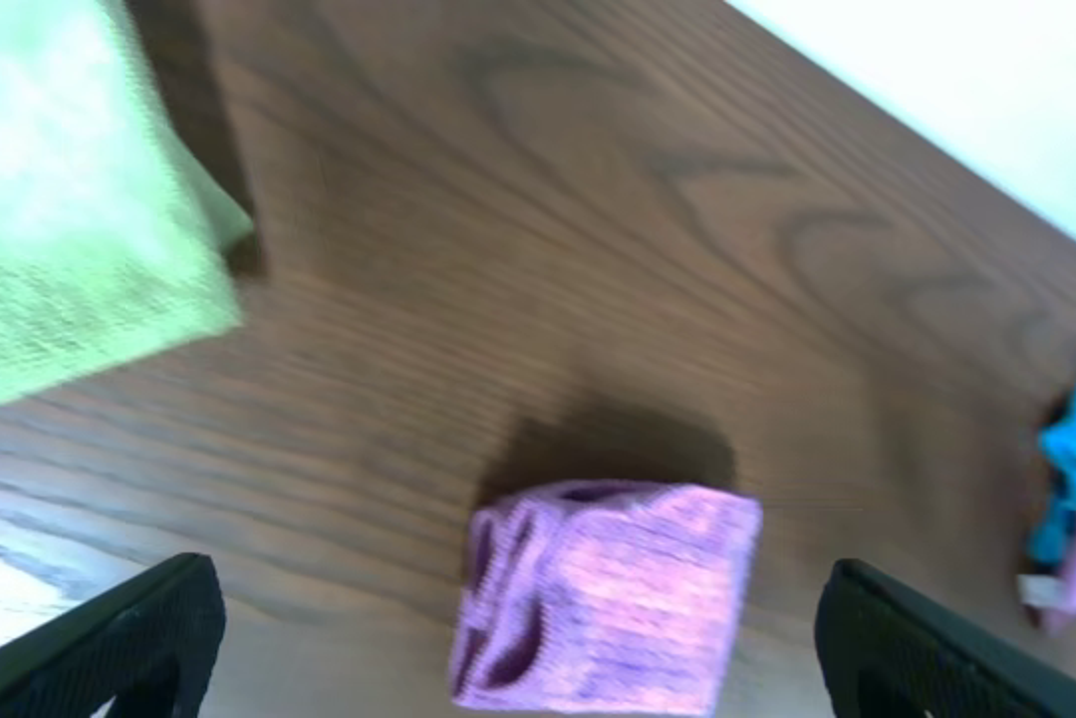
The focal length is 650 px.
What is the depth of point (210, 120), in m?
0.24
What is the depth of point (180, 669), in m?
0.09
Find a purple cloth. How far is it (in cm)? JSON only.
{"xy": [608, 559], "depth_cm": 27.8}
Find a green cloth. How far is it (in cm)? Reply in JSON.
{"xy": [54, 220], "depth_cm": 18.3}
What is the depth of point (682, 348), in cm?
34.7
